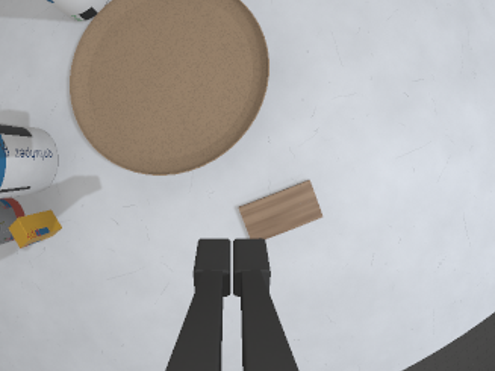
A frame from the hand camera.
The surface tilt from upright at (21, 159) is 0 degrees.
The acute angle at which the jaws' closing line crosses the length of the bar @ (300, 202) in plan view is 21 degrees.
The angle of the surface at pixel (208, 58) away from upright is 90 degrees.
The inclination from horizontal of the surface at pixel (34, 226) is 90 degrees.
